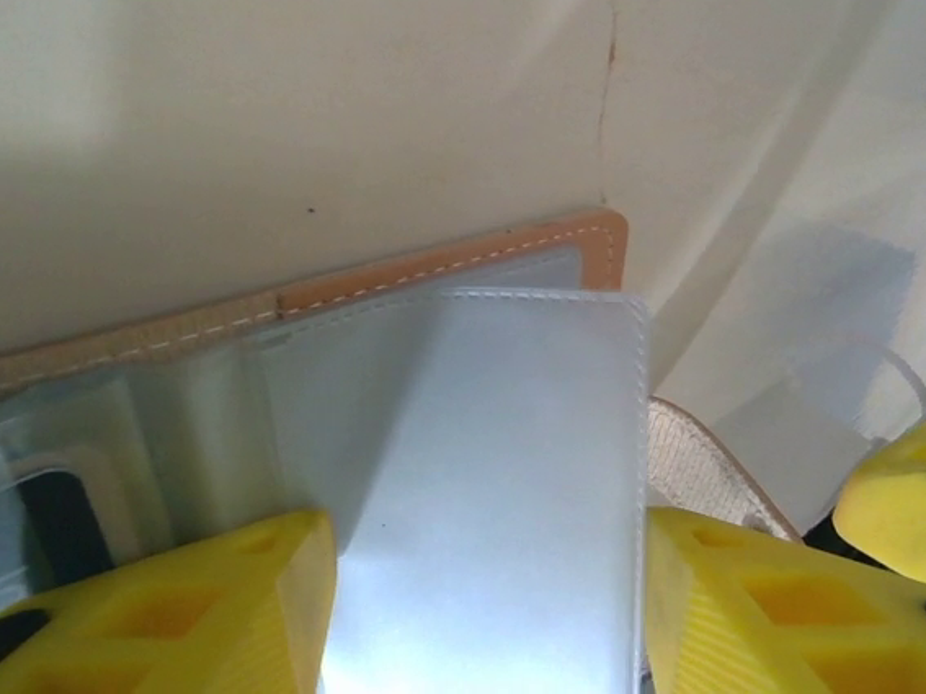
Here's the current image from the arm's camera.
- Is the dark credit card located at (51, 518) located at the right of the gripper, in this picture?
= no
